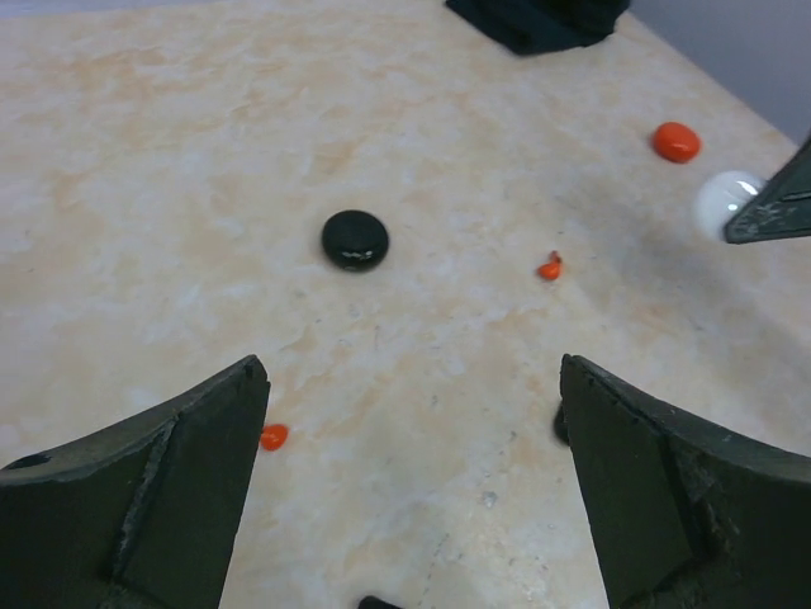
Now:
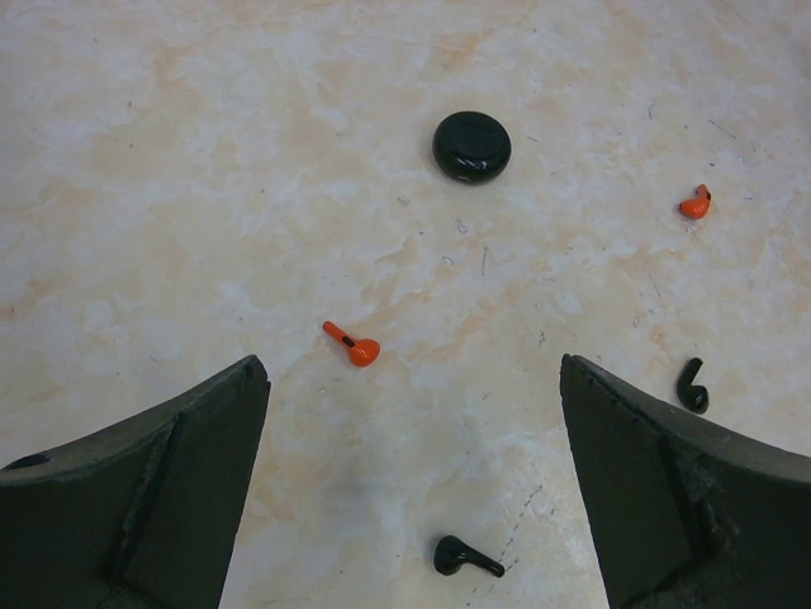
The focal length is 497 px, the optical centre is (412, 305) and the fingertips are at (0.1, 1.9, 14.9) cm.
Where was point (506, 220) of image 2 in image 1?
[393, 300]
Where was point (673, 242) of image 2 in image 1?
[537, 302]
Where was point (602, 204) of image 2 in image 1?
[474, 276]
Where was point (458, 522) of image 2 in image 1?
[375, 582]
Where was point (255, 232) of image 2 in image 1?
[161, 339]
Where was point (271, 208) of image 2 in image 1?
[176, 315]
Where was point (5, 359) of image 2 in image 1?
out of view
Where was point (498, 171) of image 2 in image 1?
[381, 258]
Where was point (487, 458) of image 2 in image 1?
[396, 517]
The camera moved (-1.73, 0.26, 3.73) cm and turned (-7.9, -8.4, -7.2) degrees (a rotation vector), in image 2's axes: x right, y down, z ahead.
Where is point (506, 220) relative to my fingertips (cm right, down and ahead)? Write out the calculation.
In image 1: (393, 300)
Lens distortion: small
With the camera's turn undone = (393, 300) rotated by (7.9, 8.4, 7.2) degrees = (471, 233)
Parallax in x = 471 - 506 = -35 px
Pixels from centre = 471 - 412 = 59 px
Depth = (focal length × move right - pixels from centre × move ahead) / parallax = (497 × (-1.73) - 59 × 3.73) / (-35) = (-859.81 - 220.07) / (-35) = -1079.88 / (-35) = 30.9 cm
Right of the camera = (x - centre x) × depth / focal length = (506 - 412) × 30.9 / 497 = 5.8 cm
Down from the camera = (y - centre y) × depth / focal length = (220 - 305) × 30.9 / 497 = -5.3 cm
Offset = (right, down, depth) - fingertips = (5.8, -5.3, 30.9) - (0.1, 1.9, 14.9) = (5.7, -7.2, 16.0) cm
If I closed now, would that point be between the fingertips? no
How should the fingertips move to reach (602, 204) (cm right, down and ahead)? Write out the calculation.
In image 1: (474, 276)
Lens distortion: small
With the camera's turn undone = (474, 276) rotated by (7.9, 8.4, 7.2) degrees = (559, 218)
Parallax in x = 559 - 602 = -43 px
Pixels from centre = 559 - 412 = 147 px
Depth = (focal length × move right - pixels from centre × move ahead) / parallax = (497 × (-1.73) - 147 × 3.73) / (-43) = (-859.81 - 548.31) / (-43) = -1408.12 / (-43) = 32.7 cm
Right of the camera ≈ 12.7 cm
Down from the camera ≈ -6.7 cm
Offset = (right, down, depth) - fingertips = (12.7, -6.7, 32.7) - (0.1, 1.9, 14.9) = (12.6, -8.6, 17.8) cm
If I closed now, would that point be between the fingertips? no
